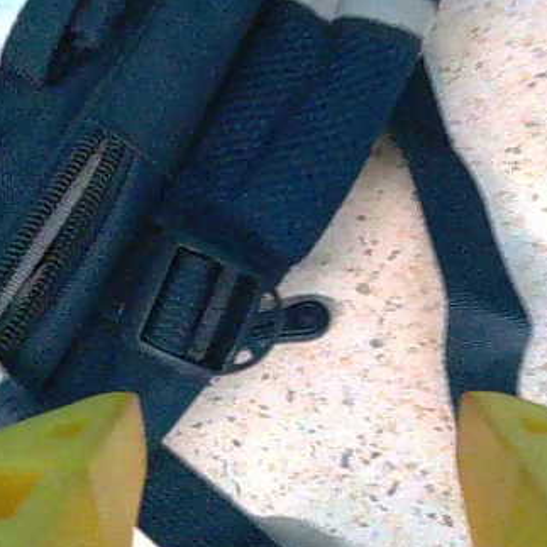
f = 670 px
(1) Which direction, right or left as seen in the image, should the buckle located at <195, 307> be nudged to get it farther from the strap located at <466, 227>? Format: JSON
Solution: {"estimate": "left"}
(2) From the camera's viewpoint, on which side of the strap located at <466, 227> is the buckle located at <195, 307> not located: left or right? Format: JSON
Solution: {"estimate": "right"}
